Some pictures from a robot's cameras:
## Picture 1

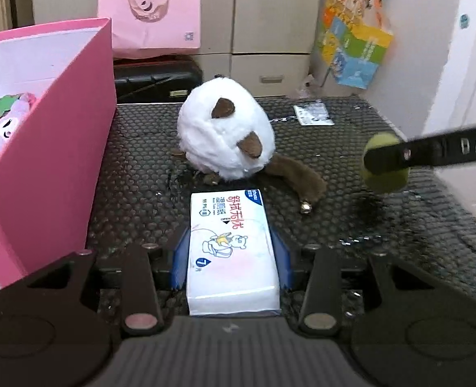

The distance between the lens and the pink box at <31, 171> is 11cm.
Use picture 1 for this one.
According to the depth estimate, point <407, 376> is 4cm from the camera.
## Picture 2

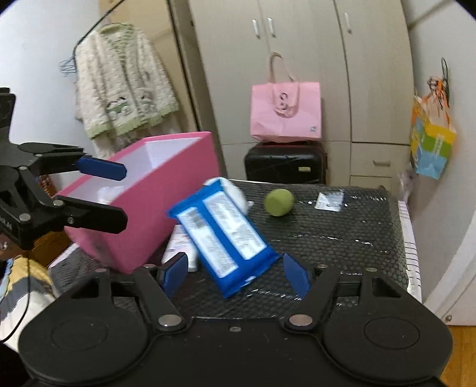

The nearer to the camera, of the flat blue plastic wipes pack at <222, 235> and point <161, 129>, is the flat blue plastic wipes pack at <222, 235>.
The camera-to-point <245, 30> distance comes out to 79cm.
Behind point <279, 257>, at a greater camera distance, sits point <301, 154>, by 61cm.
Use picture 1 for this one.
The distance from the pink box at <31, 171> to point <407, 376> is 14cm.
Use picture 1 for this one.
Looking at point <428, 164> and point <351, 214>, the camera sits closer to point <428, 164>.
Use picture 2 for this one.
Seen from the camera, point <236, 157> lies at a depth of 121cm.
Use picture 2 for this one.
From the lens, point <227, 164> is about 126cm away.
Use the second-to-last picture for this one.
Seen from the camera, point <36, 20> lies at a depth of 72cm.
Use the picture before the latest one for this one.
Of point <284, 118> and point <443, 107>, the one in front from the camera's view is point <284, 118>.
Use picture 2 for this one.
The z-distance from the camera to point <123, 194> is 26cm.
